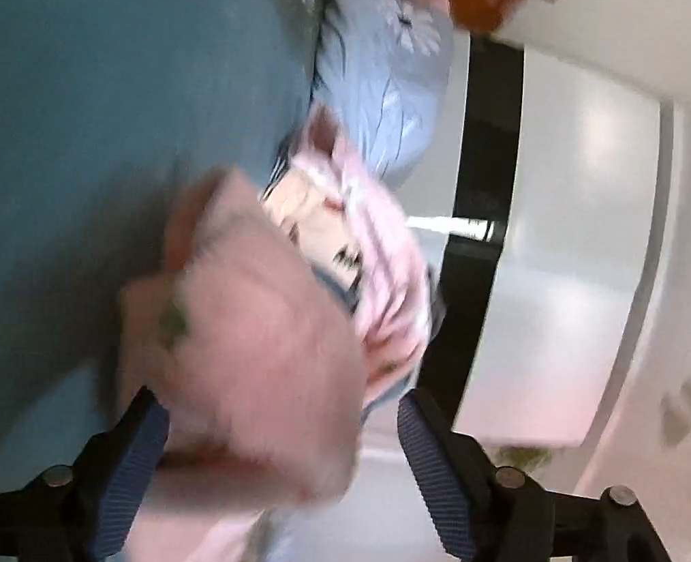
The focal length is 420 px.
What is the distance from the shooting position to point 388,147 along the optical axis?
1.00m

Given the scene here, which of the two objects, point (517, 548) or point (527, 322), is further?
point (527, 322)

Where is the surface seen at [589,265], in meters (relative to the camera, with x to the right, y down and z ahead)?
(1.302, -0.077, 1.959)

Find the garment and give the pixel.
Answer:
[259,339]

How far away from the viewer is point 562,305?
2.02 m

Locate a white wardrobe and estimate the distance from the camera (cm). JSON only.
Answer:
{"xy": [566, 264], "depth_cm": 196.5}

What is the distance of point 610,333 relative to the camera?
2.05 m

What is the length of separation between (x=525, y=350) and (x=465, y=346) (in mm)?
362

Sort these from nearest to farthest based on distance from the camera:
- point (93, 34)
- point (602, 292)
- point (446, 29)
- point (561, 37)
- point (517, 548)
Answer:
point (517, 548), point (93, 34), point (446, 29), point (561, 37), point (602, 292)

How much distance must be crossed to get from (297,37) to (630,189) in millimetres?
2182

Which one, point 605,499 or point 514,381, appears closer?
point 605,499

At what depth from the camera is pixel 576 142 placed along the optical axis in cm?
180.0

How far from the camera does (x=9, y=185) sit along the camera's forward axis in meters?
0.07

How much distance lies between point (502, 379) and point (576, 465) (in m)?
1.04

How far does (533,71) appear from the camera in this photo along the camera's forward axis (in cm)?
171.9

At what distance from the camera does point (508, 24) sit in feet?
5.43

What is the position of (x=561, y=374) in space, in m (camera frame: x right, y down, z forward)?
(1.239, 0.513, 2.121)

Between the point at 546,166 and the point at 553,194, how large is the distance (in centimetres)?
14.0

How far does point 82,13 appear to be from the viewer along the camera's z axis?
0.251 feet
